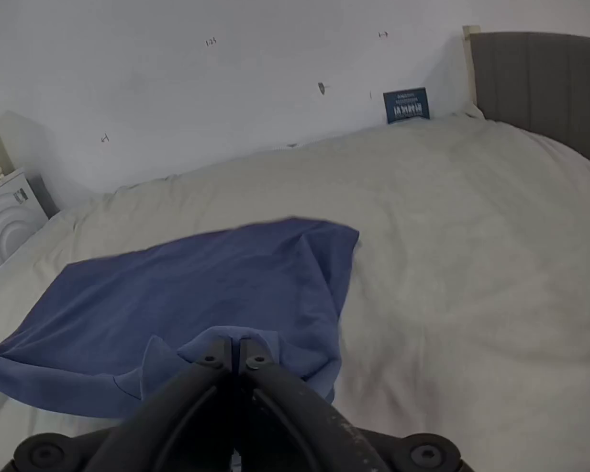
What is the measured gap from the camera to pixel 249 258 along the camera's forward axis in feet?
1.385

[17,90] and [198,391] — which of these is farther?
[17,90]

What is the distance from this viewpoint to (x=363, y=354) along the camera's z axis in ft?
0.872

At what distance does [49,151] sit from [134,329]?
55.51 inches

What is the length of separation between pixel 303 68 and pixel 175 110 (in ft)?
1.718

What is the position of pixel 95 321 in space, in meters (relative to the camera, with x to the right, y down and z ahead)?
(-0.312, 0.144, 0.341)

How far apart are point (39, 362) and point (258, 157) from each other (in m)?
0.836

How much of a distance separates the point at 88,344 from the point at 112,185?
1.100m

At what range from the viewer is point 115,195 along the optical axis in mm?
976

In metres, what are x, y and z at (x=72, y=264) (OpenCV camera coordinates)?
(-0.549, 0.078, 0.521)

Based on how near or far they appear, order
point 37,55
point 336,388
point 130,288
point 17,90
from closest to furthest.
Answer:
point 336,388
point 130,288
point 37,55
point 17,90

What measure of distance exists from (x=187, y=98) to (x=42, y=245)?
2.667ft

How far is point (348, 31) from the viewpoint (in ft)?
2.539

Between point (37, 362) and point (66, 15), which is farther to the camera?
point (66, 15)

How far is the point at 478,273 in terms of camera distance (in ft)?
0.988

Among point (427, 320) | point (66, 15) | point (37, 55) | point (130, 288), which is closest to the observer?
point (427, 320)

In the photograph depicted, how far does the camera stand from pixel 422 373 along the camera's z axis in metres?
0.231

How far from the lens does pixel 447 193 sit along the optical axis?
45.4 centimetres

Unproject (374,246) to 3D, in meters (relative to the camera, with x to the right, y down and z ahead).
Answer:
(0.118, 0.016, 0.394)

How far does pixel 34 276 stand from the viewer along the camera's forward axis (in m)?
0.528

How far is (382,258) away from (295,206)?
229 millimetres

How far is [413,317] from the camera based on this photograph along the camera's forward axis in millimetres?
284

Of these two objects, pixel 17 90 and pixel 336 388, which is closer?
pixel 336 388
